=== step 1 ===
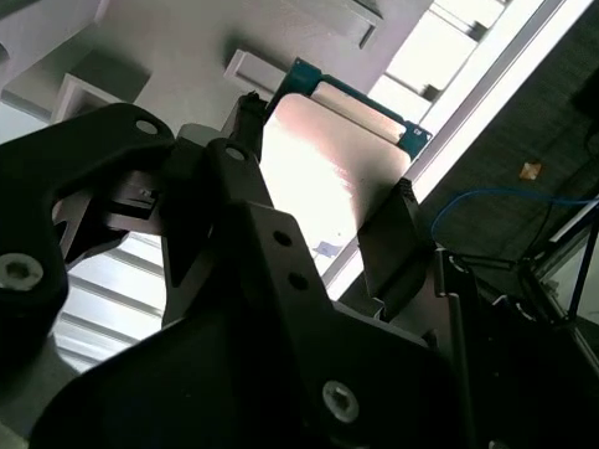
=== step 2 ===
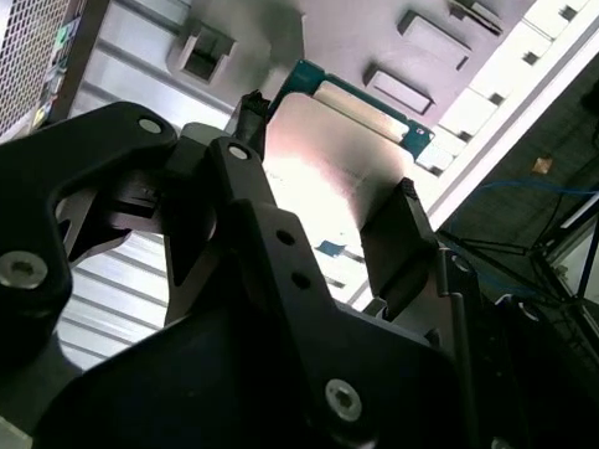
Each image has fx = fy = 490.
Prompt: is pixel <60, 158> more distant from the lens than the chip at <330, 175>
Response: no

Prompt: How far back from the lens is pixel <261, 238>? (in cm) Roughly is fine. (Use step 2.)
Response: 9

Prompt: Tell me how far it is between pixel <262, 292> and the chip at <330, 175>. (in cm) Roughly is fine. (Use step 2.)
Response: 8

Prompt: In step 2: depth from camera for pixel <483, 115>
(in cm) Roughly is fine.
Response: 41

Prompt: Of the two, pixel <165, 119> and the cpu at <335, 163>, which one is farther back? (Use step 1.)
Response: pixel <165, 119>

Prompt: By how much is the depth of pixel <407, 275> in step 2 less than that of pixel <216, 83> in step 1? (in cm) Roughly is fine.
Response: 13

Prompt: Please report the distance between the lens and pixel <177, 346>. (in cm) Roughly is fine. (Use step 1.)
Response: 7

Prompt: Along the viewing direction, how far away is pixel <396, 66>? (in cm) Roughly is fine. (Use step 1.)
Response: 26

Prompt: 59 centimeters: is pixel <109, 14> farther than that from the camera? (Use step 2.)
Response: no

